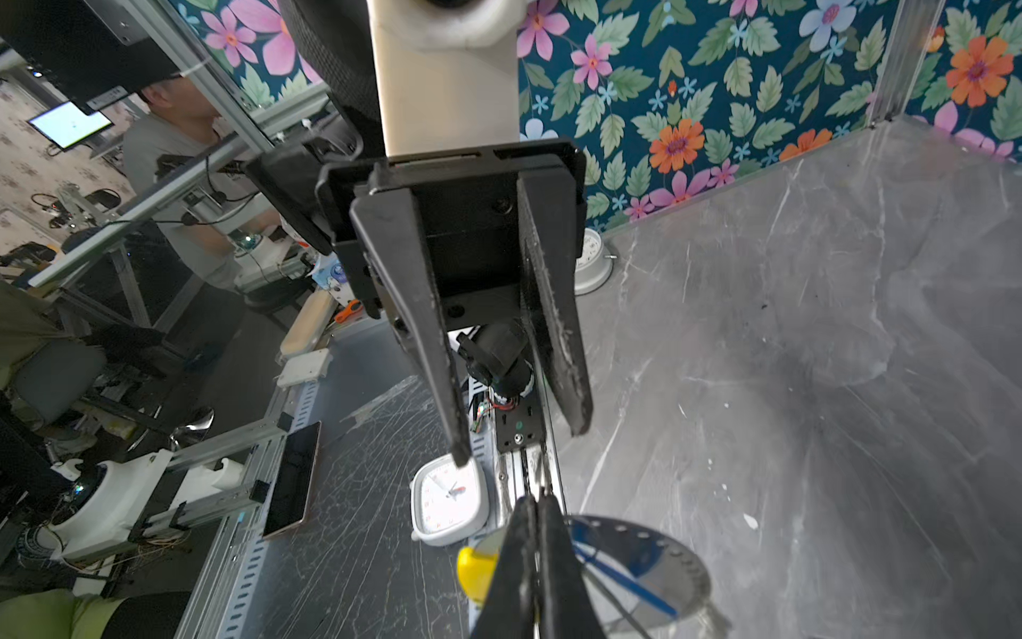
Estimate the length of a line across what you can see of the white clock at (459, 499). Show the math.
True size: about 10.1 cm
Opposite edges: (411, 500), (488, 499)
Size in pixels = sqrt((488 - 411)^2 + (500 - 499)^2) = 77 px
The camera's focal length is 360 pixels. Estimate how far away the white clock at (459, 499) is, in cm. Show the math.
Depth = focal length * true size / size in pixels = 360 * 10.1 / 77 = 47.2 cm
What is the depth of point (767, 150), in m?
0.71
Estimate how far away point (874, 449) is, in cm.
36.6
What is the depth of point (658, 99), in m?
0.63
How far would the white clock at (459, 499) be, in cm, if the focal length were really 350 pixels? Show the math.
Depth = focal length * true size / size in pixels = 350 * 10.1 / 77 = 45.9 cm
